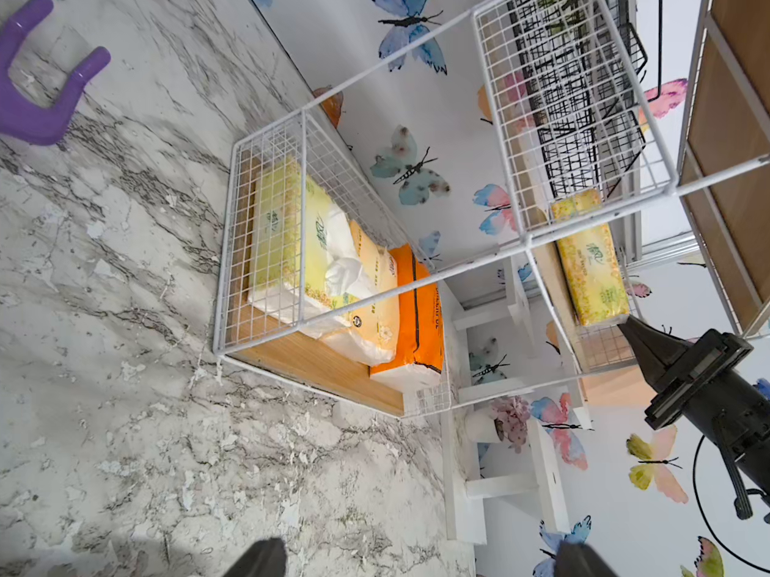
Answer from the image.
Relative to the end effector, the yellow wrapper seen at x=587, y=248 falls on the right.
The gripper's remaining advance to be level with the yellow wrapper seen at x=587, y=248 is 326 mm.
